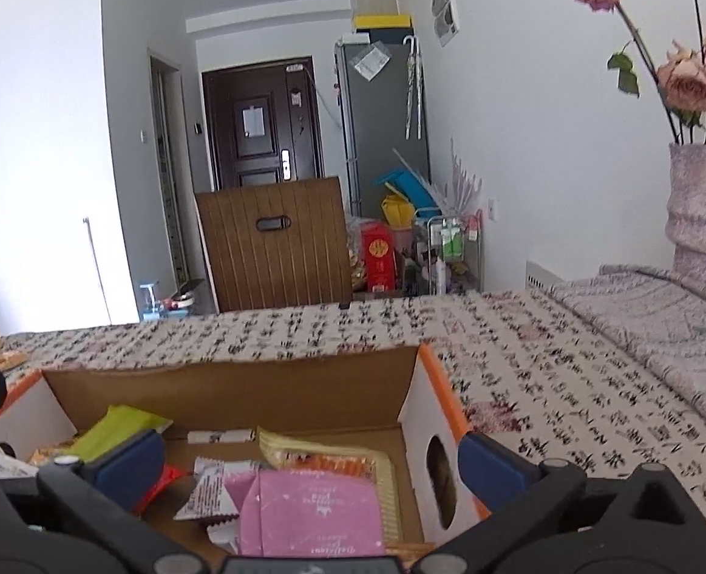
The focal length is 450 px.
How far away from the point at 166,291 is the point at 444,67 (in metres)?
2.499

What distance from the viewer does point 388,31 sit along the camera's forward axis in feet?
9.212

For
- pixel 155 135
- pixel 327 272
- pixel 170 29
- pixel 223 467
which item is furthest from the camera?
pixel 170 29

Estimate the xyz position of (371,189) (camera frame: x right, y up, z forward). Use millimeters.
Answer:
(128, 660, 3012)

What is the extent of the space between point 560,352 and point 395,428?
0.733 ft

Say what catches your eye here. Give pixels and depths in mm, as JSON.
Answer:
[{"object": "pale yellow packet", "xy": [330, 457], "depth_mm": 277}, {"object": "pink snack packet", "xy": [312, 515], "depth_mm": 170}]

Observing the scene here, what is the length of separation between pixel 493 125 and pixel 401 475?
1.699 m

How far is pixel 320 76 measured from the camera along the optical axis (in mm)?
4363

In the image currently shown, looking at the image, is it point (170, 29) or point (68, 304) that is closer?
point (68, 304)

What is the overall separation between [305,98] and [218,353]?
14.648 feet

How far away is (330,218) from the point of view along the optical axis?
1.216 metres

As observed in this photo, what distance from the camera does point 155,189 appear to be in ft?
10.311

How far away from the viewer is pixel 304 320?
0.603 meters

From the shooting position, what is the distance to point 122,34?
2.489 metres

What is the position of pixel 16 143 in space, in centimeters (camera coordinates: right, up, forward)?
(-218.8, 102.7, 228.4)

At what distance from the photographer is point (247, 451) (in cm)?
32.0

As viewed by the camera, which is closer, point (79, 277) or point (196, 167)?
point (79, 277)

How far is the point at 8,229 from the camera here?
2.427 m
